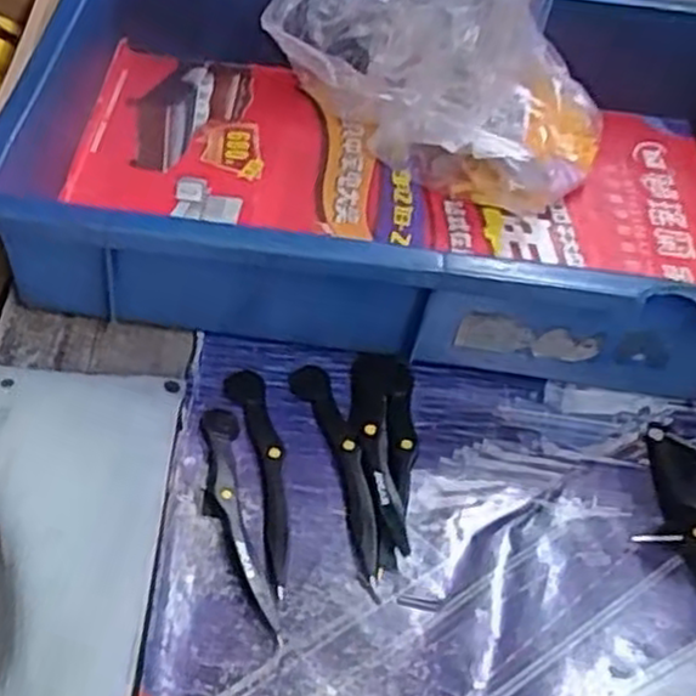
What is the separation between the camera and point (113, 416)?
1.319ft

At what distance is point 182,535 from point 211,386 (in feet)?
0.279

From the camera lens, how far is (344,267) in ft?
1.291

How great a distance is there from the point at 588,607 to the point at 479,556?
48 mm

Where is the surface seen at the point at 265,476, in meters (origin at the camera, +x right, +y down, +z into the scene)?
(-0.038, 0.058, 0.399)

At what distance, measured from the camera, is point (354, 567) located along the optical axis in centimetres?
37.5

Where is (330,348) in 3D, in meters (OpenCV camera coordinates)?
(-0.009, 0.000, 0.452)

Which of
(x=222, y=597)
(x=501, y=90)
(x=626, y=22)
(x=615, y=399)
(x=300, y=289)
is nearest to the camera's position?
(x=222, y=597)

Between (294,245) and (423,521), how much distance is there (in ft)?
0.437

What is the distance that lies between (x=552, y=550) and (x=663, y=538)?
0.049 metres

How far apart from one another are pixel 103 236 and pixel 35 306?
81mm

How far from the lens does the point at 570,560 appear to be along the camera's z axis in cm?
39.6

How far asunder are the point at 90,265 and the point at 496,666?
24.5 centimetres

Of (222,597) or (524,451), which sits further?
(524,451)

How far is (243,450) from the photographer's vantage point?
1.333 feet

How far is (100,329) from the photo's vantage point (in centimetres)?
44.2

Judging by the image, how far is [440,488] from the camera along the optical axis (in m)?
0.411

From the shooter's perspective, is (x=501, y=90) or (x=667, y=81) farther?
(x=667, y=81)

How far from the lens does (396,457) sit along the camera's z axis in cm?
41.5

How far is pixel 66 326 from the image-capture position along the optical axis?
0.440m

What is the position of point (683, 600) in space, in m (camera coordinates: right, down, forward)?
(0.139, 0.107, 0.391)

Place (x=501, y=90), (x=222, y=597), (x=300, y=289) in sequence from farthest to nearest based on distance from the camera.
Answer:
1. (x=501, y=90)
2. (x=300, y=289)
3. (x=222, y=597)
